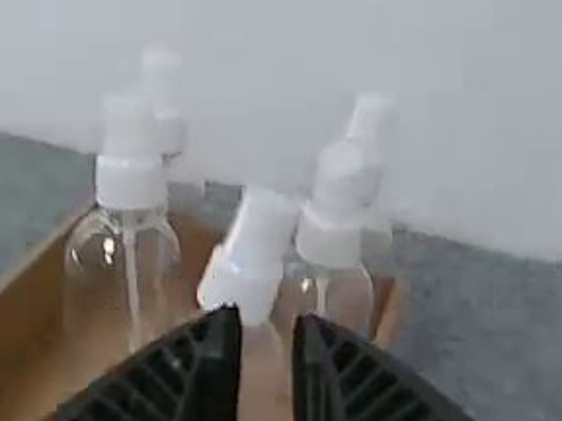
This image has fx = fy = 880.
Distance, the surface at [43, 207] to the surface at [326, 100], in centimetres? 21.1 cm
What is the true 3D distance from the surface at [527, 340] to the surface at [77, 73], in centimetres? 36.5 cm
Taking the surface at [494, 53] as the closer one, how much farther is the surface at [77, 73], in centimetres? 9.4 cm
